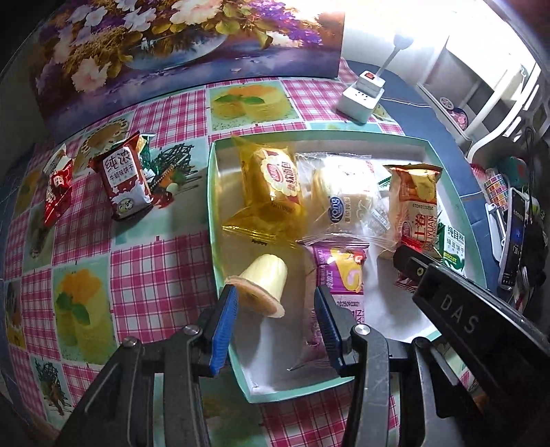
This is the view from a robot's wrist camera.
1. What's the depth to the yellow plastic jelly cup at [265, 279]? Don't use digits.
fourteen centimetres
2. What's the depth to the purple swiss-roll packet at [340, 272]? Don't use digits.
fourteen centimetres
3. What's the depth to the shallow teal-rimmed white tray at [212, 206]? Don't use digits.
seventeen centimetres
4. What's the depth to the pink checked tablecloth at [155, 268]? Don't use digits.
seventeen centimetres
5. What's the depth to pixel [227, 63]? Don't use digits.
twenty-five centimetres
6. What's the depth to pixel [304, 218]? Don't use digits.
sixteen centimetres
7. How far does pixel [302, 275] lie from the point of view of this shot? Don't use digits.
eighteen centimetres
